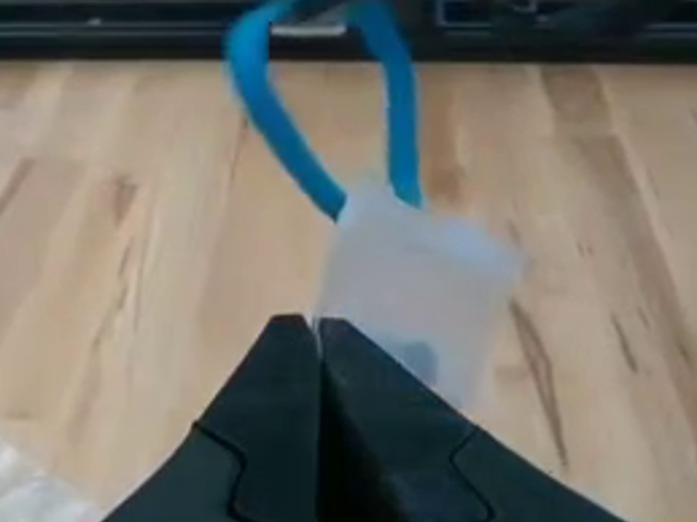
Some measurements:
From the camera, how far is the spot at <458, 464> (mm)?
Roughly 70 millimeters.
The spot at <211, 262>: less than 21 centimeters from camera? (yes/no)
No.
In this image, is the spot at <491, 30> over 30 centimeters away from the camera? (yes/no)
Yes.
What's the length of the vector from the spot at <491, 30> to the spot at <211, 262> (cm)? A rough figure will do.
Roughly 27 centimeters.
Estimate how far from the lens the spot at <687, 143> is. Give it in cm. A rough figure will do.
Roughly 52 centimeters.
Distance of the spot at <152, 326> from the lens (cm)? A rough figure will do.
Roughly 40 centimeters.
